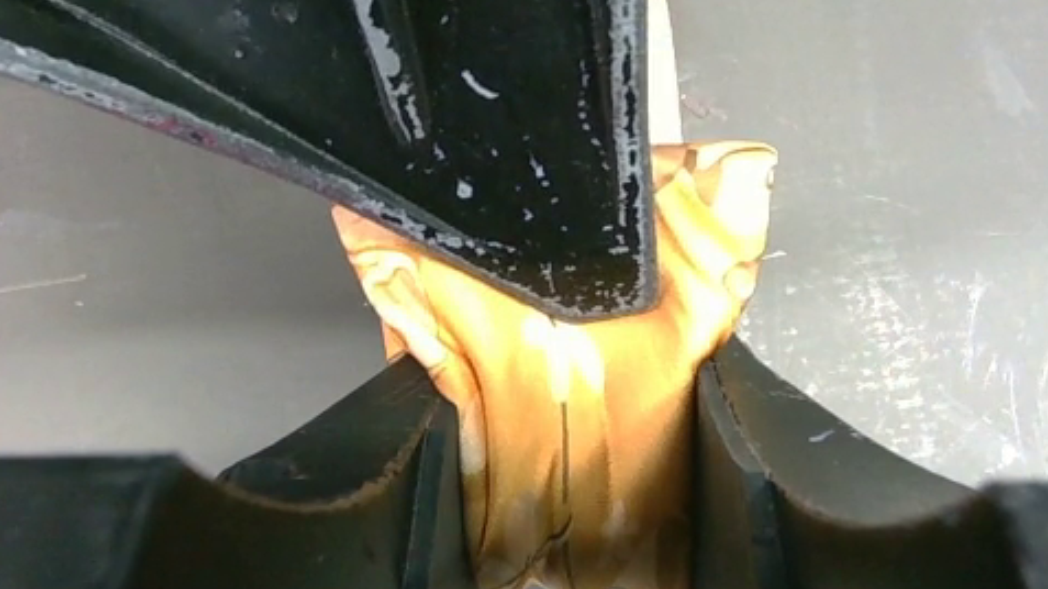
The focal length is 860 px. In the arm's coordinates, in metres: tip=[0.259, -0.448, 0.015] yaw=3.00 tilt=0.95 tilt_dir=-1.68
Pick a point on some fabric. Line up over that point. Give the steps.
Fabric: at (572, 409)
Spot straight below the gripper: (585, 311)
Gap right in the picture ~ 0.001 m
Gap up in the picture ~ -0.009 m
Picture right, in the arm's axes = (cos(yaw), sin(yaw)) = (cos(3.00), sin(3.00)) = (-0.990, 0.141)
Picture up, in the arm's axes = (-sin(yaw), cos(yaw)) = (-0.141, -0.990)
Move = gap right * picture right + gap up * picture up = 0.001 * (-0.990, 0.141) + (-0.009) * (-0.141, -0.990) = (0.000, 0.009) m
Goal = tip + move = (0.259, -0.448) + (0.000, 0.009) = (0.259, -0.439) m
Distance to move = sqrt(0.000**2 + 0.009**2) = 0.009 m
Lined up before the move (within 0.02 m)? 0.009 < 0.02, so yes
